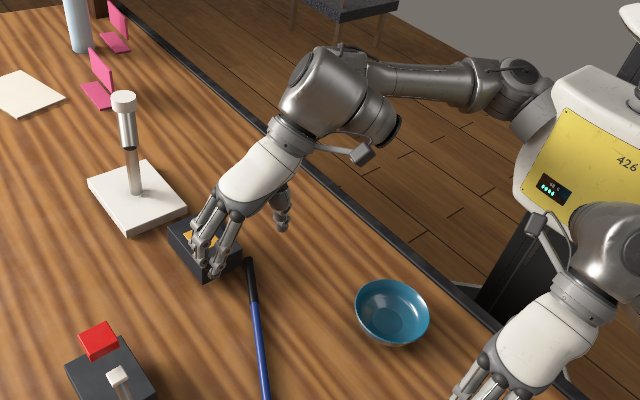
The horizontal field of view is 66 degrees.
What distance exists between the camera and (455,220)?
7.676 ft

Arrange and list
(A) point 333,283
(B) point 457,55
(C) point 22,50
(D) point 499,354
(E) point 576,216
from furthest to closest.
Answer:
(B) point 457,55 → (C) point 22,50 → (A) point 333,283 → (E) point 576,216 → (D) point 499,354

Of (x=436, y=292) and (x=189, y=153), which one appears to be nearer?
(x=436, y=292)

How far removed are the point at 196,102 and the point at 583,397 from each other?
116.8 centimetres

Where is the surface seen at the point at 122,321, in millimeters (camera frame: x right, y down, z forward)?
(-351, 216, 877)

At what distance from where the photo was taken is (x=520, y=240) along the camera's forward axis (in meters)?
1.348

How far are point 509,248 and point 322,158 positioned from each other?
1315 mm

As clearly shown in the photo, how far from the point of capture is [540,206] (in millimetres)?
1046

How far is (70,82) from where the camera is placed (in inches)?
55.03

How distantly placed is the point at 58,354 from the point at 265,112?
2.102m

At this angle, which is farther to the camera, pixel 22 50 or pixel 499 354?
pixel 22 50

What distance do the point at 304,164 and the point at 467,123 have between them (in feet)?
6.602

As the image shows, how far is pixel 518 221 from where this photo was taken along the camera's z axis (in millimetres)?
2401

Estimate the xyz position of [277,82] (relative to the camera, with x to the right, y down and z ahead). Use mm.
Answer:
(-261, -722, 3038)

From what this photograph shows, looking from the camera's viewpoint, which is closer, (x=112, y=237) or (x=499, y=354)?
(x=499, y=354)

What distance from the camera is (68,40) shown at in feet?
5.140

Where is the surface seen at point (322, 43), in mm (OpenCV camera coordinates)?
(18, -1117, 3527)

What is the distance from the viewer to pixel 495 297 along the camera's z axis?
58.77 inches

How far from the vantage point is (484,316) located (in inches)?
39.05

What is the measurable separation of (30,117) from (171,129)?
348mm

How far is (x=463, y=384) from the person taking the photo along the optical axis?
527mm

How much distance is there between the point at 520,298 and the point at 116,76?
1.342 meters

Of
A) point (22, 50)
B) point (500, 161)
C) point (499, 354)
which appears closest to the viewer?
point (499, 354)
